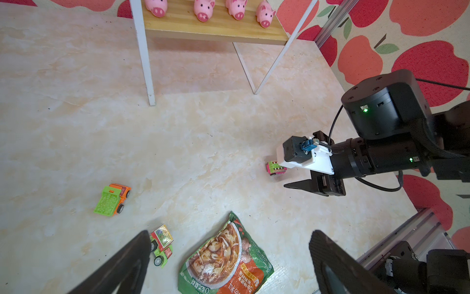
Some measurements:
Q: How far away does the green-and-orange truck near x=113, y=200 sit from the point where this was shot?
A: about 255 millimetres
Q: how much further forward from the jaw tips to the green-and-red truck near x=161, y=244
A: about 102 millimetres
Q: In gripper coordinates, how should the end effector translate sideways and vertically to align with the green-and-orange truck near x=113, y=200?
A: left 180 millimetres / down 100 millimetres
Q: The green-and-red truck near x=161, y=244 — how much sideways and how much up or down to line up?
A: left 106 millimetres / down 157 millimetres
